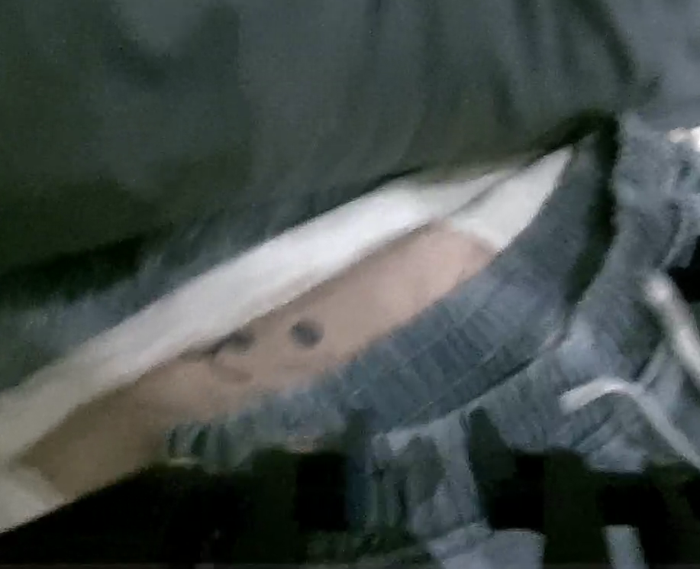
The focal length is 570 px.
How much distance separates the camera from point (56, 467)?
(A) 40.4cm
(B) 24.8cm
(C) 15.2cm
C

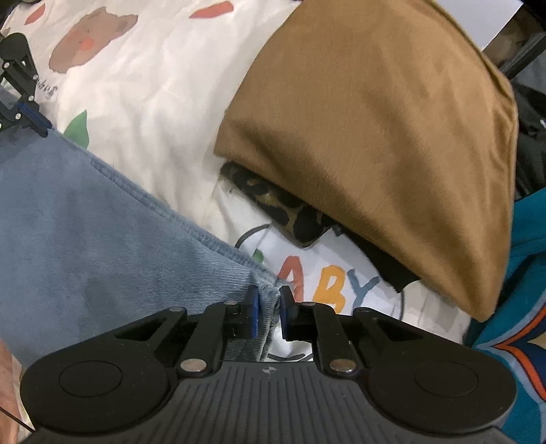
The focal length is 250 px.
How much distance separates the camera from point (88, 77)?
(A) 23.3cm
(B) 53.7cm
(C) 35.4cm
A

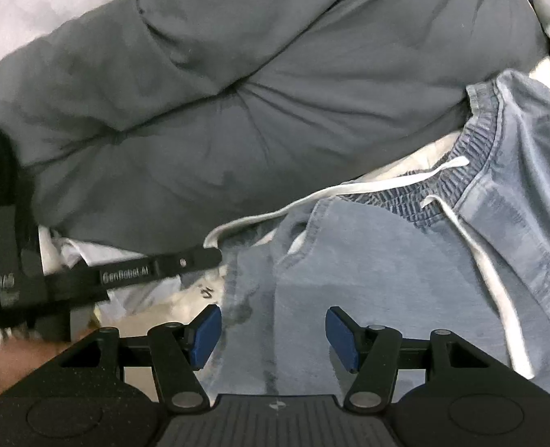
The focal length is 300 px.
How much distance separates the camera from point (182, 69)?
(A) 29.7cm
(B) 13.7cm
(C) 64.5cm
A

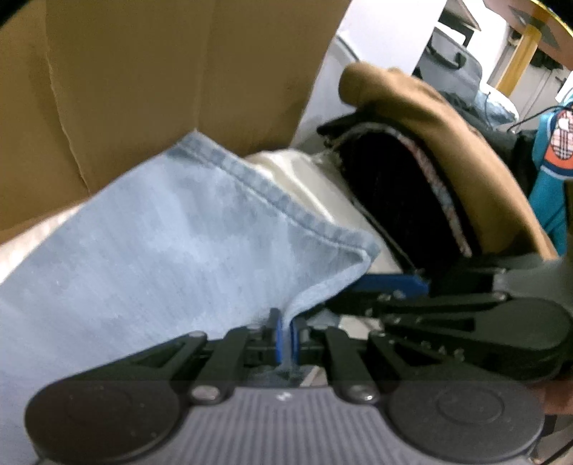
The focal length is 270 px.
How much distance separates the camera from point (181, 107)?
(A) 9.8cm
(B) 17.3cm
B

